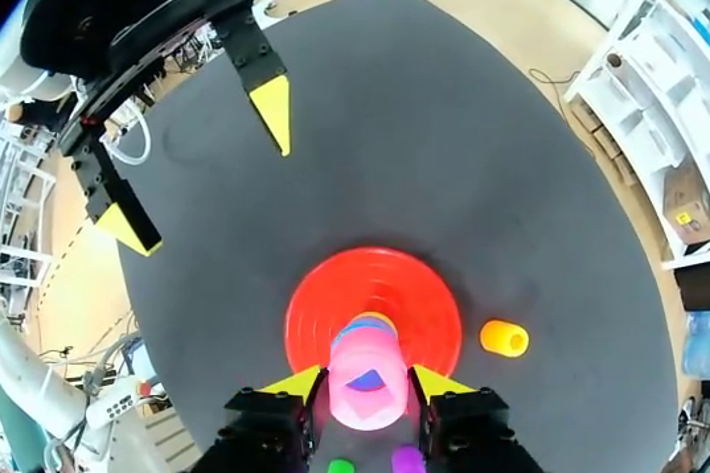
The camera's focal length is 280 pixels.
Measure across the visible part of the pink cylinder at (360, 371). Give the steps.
Actual span ~ 3.1 cm
Endpoints: (329, 374), (407, 369)
Apparent span = sqrt((407 - 329)**2 + (374 - 369)**2) = 78 px
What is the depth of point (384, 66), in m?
0.30
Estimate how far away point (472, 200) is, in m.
0.28
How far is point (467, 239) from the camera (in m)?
0.28
